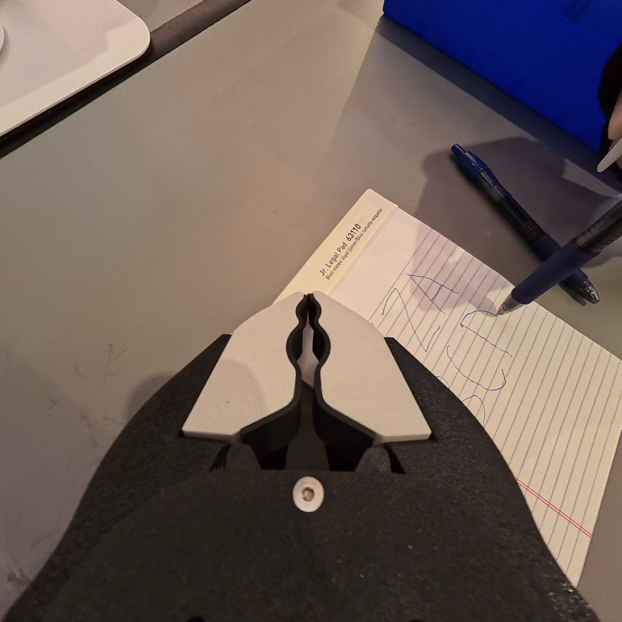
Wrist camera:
| pixel (180, 228) depth from viewpoint | 15.5 centimeters |
| greater camera distance (pixel (570, 188), pixel (277, 387)) | Pixel (570, 188) |
| pixel (151, 331) range from camera | 13.7 centimeters |
| pixel (371, 341) depth value | 9.4 centimeters |
